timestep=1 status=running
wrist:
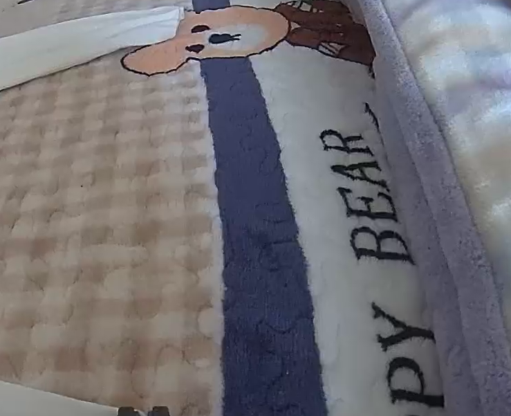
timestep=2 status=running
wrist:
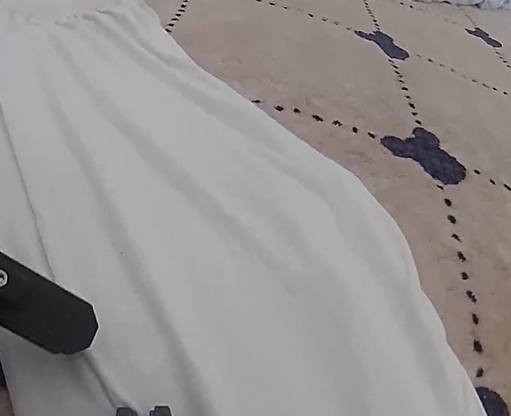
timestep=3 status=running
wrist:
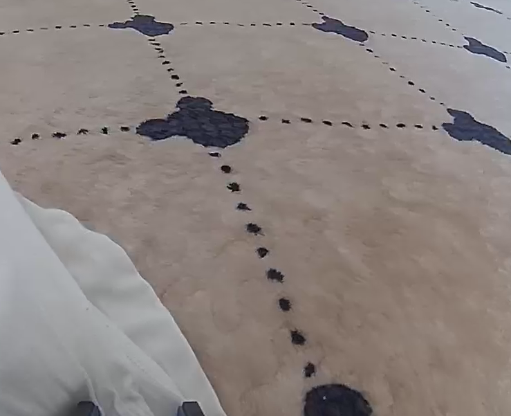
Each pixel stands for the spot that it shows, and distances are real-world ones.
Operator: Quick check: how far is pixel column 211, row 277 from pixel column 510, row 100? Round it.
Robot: 0.39 m.
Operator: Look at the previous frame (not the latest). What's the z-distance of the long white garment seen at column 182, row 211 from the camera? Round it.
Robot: 0.23 m.
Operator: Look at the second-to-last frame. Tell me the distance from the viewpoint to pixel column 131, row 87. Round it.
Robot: 0.31 m.
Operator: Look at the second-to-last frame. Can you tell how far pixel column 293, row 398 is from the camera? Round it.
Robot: 0.17 m.
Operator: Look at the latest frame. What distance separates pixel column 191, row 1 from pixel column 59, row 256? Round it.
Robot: 0.47 m.
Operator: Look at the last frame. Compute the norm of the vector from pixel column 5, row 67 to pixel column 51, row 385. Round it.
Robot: 0.33 m.
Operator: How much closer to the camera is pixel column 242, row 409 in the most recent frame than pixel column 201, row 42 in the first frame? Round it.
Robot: 0.22 m.
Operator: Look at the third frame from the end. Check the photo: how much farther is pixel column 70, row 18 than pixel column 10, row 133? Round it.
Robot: 0.17 m.
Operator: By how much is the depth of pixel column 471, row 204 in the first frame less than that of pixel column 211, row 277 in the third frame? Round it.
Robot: 0.06 m.
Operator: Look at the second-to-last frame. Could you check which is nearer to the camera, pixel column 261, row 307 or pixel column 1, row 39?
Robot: Pixel column 261, row 307.
